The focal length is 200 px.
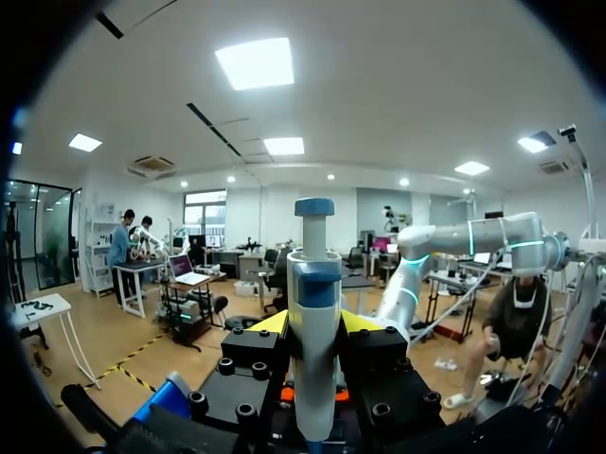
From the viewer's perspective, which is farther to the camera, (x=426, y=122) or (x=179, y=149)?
(x=179, y=149)

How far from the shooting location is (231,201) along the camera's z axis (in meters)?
5.349

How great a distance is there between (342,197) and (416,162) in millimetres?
2429

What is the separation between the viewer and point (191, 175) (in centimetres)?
370.9

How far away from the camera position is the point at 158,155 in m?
2.552

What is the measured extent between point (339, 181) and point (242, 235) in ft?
9.687

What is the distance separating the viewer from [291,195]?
534.8cm

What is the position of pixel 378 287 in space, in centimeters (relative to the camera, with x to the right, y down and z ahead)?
(152.4, 118.4, 443.4)

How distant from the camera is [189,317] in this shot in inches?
80.81

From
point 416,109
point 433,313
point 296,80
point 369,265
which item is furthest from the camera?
point 369,265

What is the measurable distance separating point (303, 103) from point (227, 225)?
14.172 feet

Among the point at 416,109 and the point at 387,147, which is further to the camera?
the point at 387,147

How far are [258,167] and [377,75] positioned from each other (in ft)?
9.765

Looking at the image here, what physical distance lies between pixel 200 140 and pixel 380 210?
4.748 metres

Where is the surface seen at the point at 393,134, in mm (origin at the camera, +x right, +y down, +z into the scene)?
(1159, -1470, 2473)

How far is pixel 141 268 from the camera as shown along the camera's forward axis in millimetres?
2025

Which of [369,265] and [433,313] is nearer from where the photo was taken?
[433,313]

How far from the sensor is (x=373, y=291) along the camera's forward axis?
4.113 m

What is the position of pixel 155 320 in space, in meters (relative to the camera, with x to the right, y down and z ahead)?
(-2.205, 1.176, 1.994)

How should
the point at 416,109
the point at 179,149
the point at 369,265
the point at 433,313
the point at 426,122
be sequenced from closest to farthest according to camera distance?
the point at 416,109 → the point at 426,122 → the point at 433,313 → the point at 179,149 → the point at 369,265

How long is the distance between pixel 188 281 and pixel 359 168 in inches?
140.83

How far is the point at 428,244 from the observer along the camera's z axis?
0.526 metres

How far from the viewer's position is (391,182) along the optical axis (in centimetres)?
465.9
